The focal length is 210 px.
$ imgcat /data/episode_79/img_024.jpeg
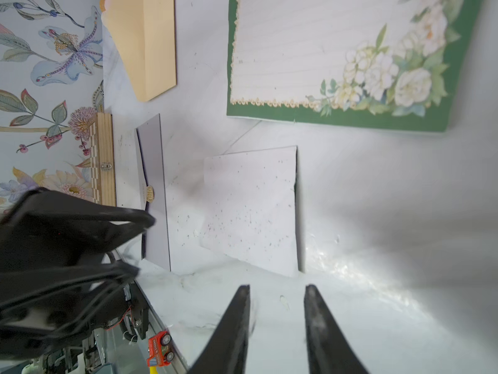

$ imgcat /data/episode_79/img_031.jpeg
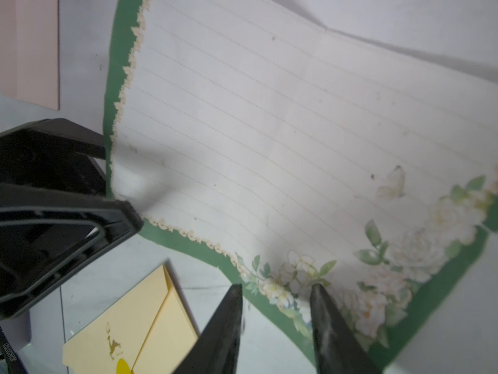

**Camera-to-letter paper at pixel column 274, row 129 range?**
Approx. 0.097 metres.

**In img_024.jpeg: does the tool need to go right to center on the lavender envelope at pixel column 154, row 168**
No.

